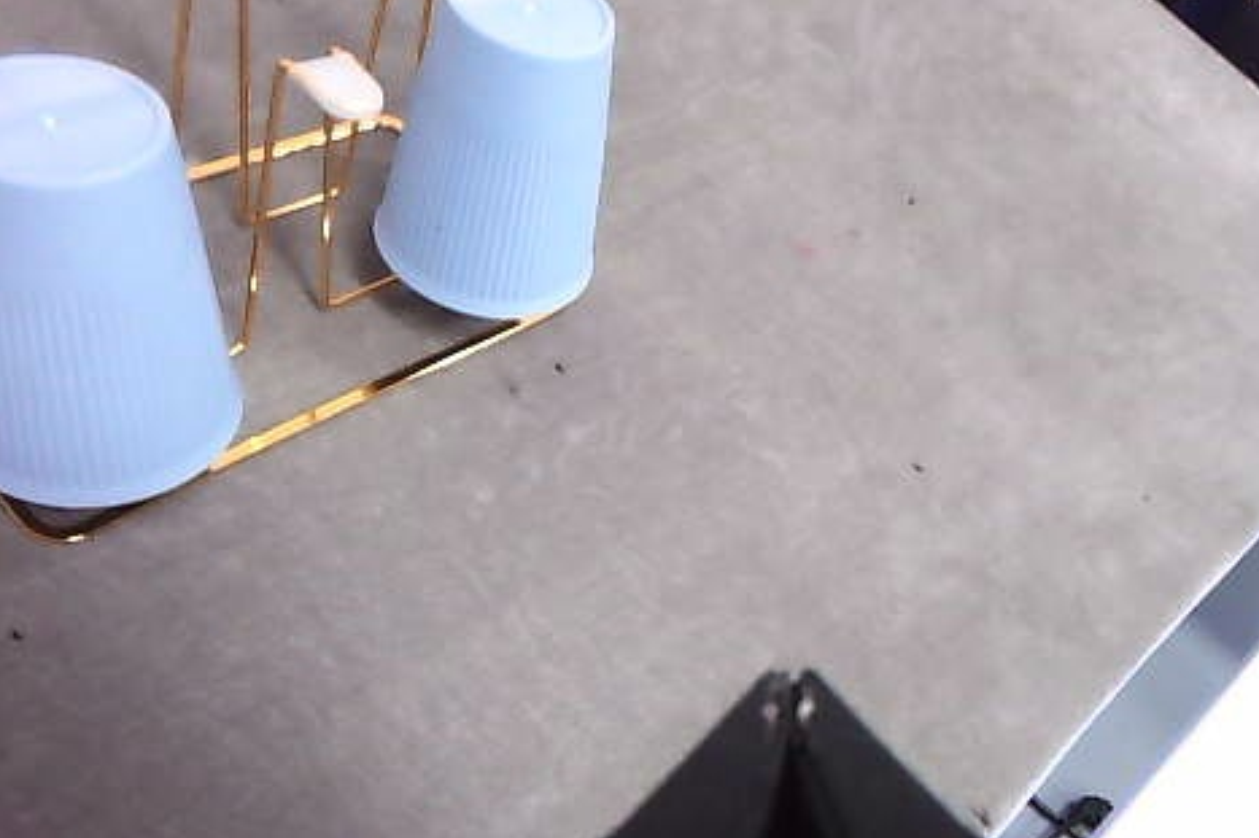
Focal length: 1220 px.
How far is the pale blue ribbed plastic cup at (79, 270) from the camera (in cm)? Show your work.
Actual size ≈ 12.8 cm
Endpoints: (61, 54), (99, 505)
Apparent size = √((99 − 61)² + (505 − 54)²) = 453 px
Depth = focal length × actual size ÷ apparent size = 1220 × 12.8 ÷ 453 = 34.5 cm
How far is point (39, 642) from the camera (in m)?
0.380
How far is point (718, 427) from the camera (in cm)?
52.5
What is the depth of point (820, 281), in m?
0.602
